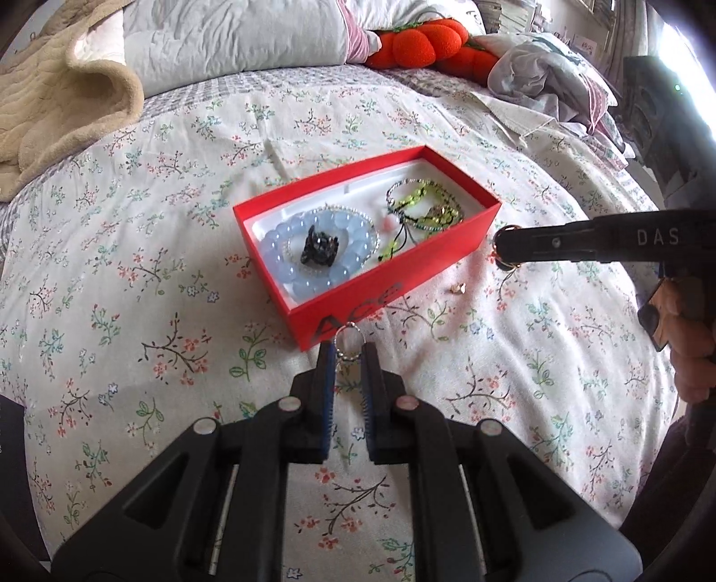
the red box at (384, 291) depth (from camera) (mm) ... 174
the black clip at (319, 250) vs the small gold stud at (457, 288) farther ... small gold stud
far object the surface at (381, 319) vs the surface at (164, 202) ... surface at (164, 202)
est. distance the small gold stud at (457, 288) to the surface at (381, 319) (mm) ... 70
